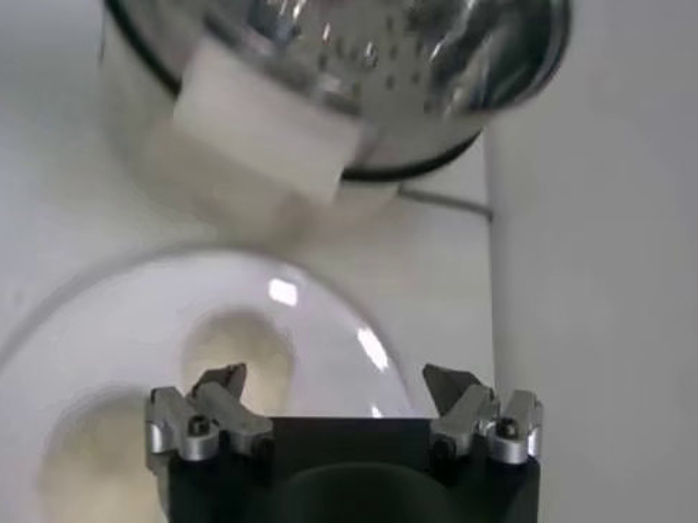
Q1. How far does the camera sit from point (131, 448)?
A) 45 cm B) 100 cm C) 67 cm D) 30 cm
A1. D

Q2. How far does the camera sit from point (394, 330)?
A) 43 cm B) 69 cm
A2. A

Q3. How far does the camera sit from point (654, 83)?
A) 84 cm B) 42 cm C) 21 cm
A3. B

